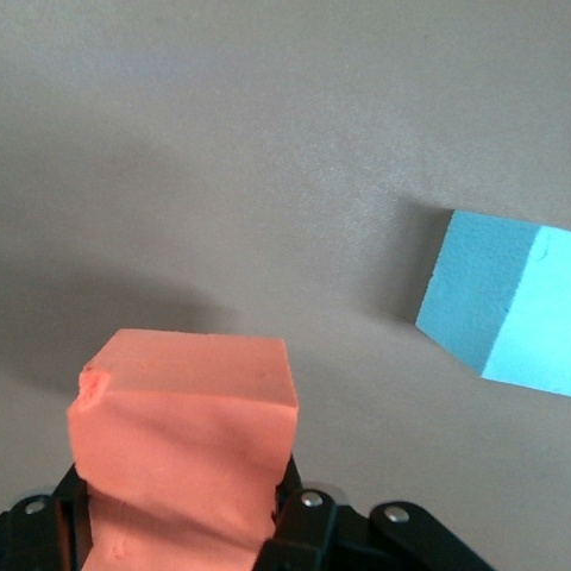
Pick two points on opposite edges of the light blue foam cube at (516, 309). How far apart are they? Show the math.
Real span ≈ 5.8 cm
Edges: (501, 380), (535, 223)
Apparent span = √((535 - 501)² + (380 - 223)²) = 161 px
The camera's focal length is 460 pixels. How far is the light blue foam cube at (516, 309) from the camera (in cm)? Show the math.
Depth = focal length × real span / apparent span = 460 × 5.8 / 161 = 16.6 cm
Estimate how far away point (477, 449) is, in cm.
24.4
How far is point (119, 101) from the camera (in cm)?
19.8
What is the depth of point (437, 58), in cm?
19.6
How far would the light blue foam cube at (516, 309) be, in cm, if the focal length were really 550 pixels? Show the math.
Depth = focal length × real span / apparent span = 550 × 5.8 / 161 = 19.8 cm
